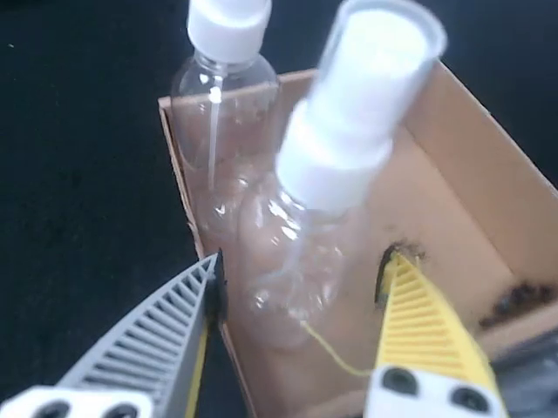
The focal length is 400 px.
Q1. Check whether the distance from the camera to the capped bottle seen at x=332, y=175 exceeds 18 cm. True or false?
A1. false

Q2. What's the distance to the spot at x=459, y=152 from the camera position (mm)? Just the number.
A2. 229

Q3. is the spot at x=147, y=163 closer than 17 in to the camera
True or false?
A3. true

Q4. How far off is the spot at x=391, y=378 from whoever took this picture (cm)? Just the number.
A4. 7.8

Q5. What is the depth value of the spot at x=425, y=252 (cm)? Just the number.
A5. 21.9

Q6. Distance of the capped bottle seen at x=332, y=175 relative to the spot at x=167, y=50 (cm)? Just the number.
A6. 26.6

